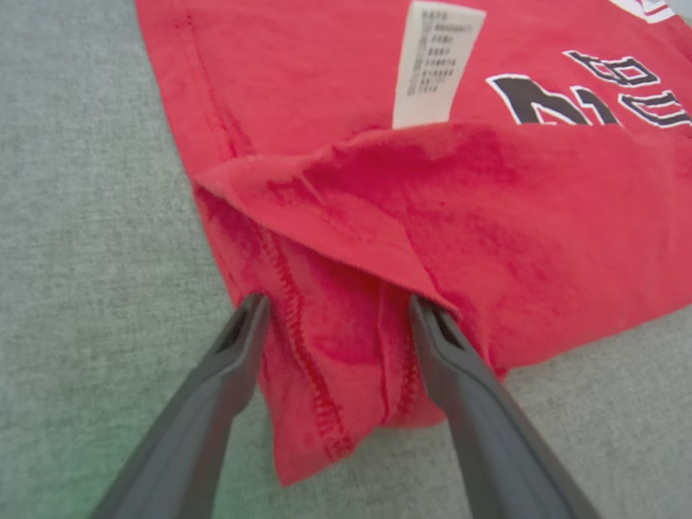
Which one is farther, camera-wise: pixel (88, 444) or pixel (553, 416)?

Pixel (553, 416).

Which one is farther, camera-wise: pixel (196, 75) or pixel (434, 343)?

Pixel (196, 75).

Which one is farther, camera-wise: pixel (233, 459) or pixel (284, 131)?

Pixel (284, 131).

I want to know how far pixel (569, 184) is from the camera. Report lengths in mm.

Approximately 151 millimeters.

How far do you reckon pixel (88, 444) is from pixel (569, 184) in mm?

Approximately 184 millimeters.

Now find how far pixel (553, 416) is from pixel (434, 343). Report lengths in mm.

Approximately 67 millimeters.

